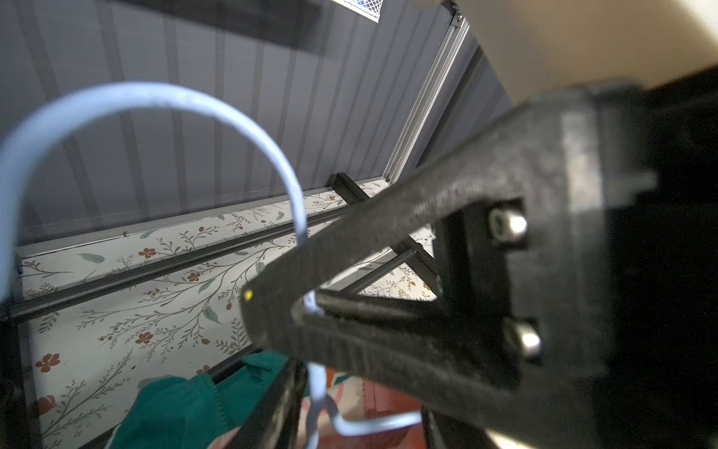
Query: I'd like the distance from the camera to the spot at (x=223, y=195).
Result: Maybe 49.7 cm.
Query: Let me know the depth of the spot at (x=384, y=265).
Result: I'd estimate 47.8 cm.
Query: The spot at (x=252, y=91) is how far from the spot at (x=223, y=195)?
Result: Around 19.8 cm.
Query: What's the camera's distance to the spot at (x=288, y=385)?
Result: Its depth is about 7.7 cm.
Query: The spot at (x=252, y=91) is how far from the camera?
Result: 41.0 cm from the camera.
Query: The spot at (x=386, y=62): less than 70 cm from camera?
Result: yes
